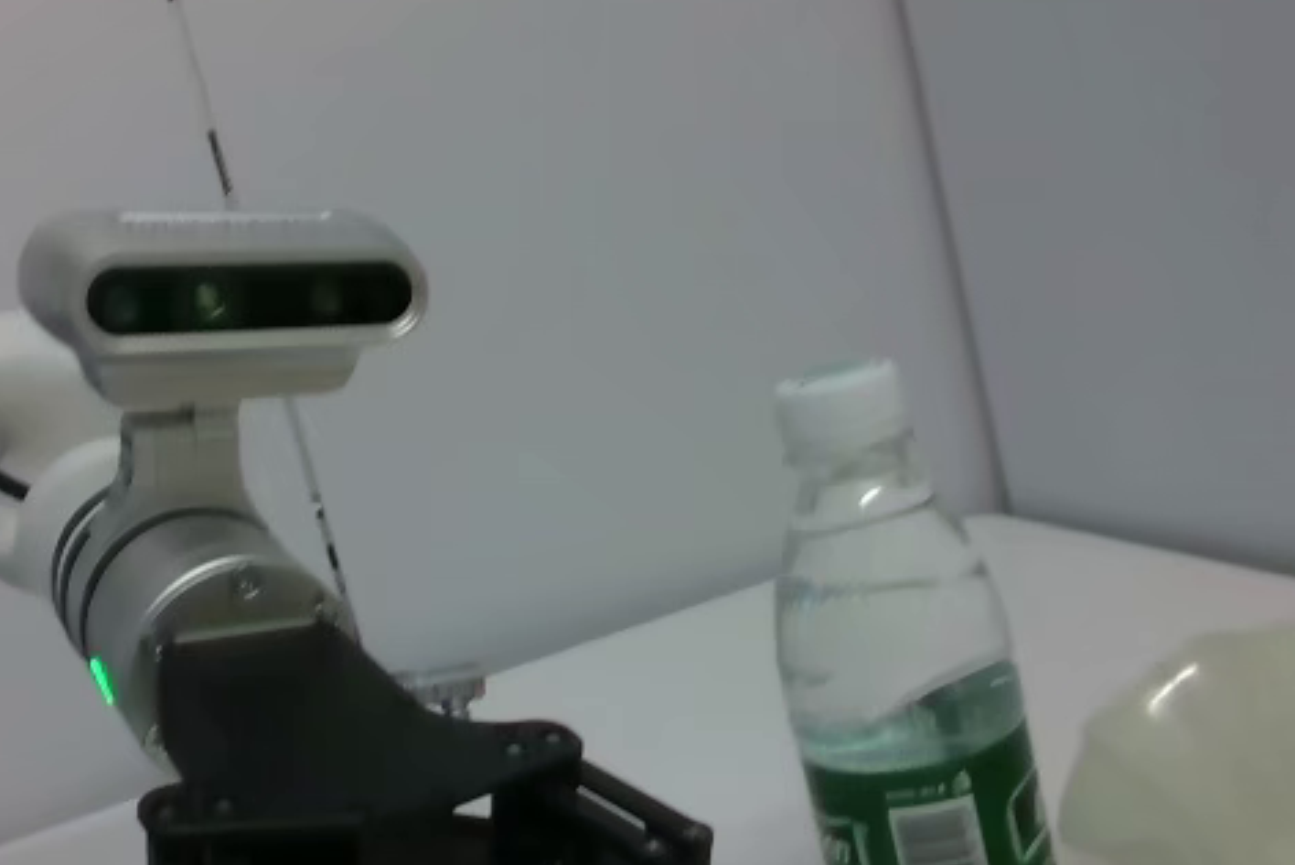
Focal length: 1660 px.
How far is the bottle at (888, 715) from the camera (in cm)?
42.0
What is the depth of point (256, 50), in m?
0.816
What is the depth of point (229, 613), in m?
0.376
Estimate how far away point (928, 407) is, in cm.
92.7
